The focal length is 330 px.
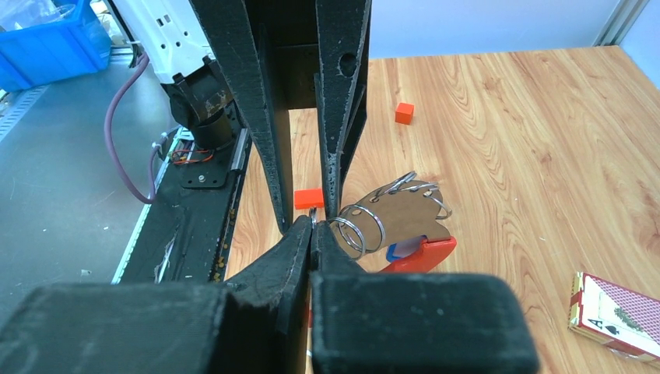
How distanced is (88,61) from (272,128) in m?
0.788

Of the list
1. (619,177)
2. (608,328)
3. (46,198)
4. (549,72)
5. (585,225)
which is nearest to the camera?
(608,328)

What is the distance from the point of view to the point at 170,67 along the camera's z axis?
41.9cm

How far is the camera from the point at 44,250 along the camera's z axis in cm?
46.6

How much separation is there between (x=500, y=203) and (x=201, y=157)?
1.511 ft

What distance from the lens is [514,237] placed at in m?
0.432

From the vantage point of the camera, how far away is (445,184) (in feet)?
1.608

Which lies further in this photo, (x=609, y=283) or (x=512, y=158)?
(x=512, y=158)

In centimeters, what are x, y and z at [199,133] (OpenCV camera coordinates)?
(-19.7, -8.0, 51.8)

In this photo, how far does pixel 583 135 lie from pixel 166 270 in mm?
656

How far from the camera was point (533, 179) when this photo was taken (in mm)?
484

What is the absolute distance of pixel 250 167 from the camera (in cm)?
53.6

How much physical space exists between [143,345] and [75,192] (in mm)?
629

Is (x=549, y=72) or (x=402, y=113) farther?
(x=549, y=72)

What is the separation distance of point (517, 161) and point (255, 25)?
1.625 ft

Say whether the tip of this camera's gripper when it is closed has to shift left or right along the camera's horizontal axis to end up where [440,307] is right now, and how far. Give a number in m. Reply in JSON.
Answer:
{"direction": "right", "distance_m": 0.017}

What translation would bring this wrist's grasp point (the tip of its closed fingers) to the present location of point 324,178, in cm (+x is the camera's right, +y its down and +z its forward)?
(0.5, -2.1, 0.4)

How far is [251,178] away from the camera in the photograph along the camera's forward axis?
523 millimetres

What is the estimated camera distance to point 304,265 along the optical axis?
0.095 meters

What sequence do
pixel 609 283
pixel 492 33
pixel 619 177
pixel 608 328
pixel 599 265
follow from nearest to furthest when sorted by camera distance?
pixel 608 328, pixel 609 283, pixel 599 265, pixel 619 177, pixel 492 33

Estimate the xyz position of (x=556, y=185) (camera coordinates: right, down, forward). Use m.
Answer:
(0.331, 0.001, 0.475)

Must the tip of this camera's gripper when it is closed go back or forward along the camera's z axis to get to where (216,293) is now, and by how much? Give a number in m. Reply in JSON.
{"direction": "back", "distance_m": 0.114}

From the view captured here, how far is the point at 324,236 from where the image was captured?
0.386 feet

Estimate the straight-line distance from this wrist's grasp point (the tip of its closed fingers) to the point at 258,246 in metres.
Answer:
0.319

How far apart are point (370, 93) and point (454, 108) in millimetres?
154

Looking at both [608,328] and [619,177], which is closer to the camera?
[608,328]

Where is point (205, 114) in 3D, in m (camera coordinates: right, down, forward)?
(-0.170, -0.098, 0.465)
